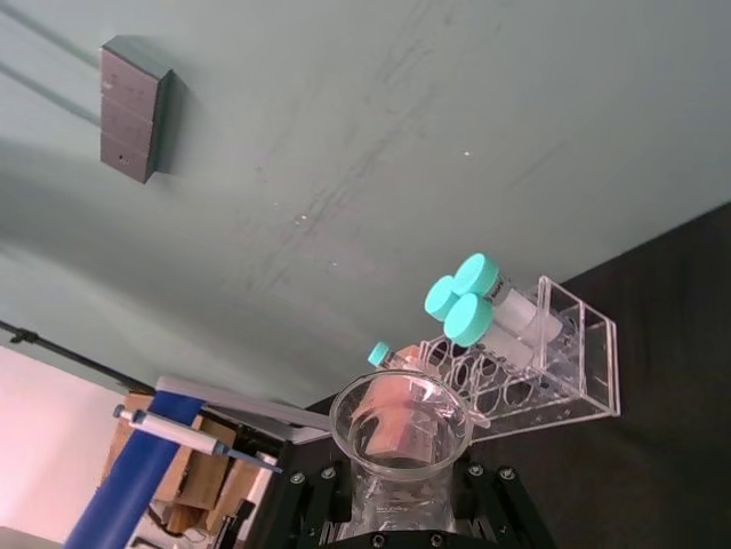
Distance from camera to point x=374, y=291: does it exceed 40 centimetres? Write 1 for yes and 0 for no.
1
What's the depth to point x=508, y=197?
70.4 centimetres from the camera.
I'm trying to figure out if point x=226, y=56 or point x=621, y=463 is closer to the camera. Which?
Point x=621, y=463 is in front.
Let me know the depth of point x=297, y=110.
It's about 68.4 centimetres away.
